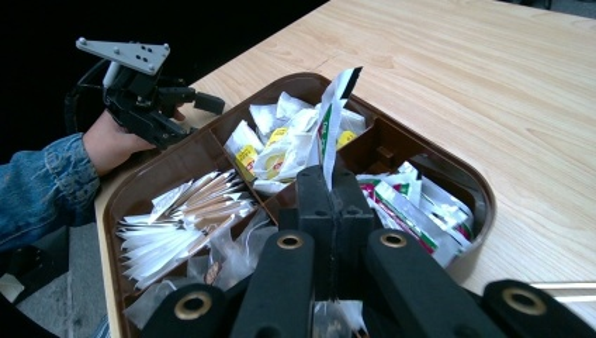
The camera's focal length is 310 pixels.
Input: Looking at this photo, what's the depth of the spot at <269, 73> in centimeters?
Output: 47.4
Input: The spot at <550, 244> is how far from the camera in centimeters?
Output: 21.8
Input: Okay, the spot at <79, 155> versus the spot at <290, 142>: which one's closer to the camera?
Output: spot at <290, 142>
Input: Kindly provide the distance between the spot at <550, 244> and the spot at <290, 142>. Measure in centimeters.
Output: 21.4
